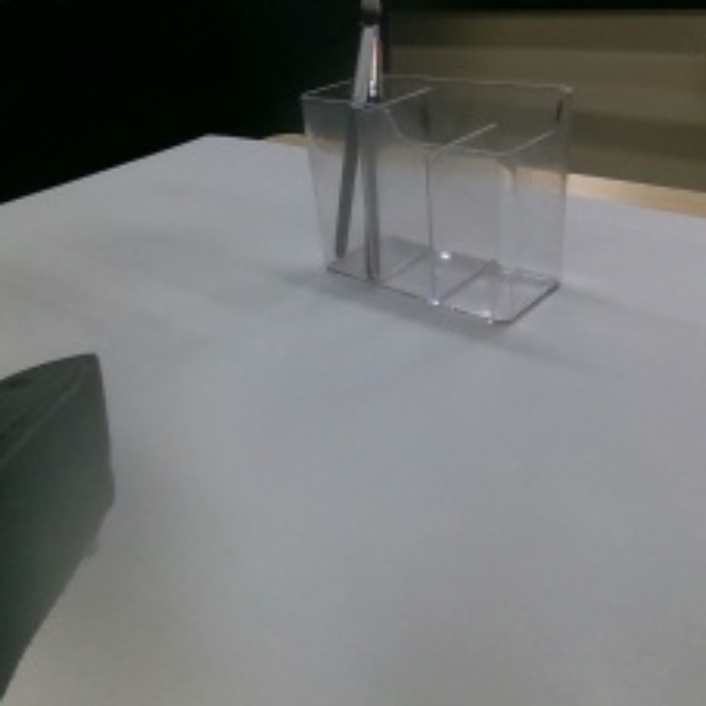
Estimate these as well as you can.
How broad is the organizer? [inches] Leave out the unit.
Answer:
5.2
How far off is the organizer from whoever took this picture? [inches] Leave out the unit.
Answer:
12.3
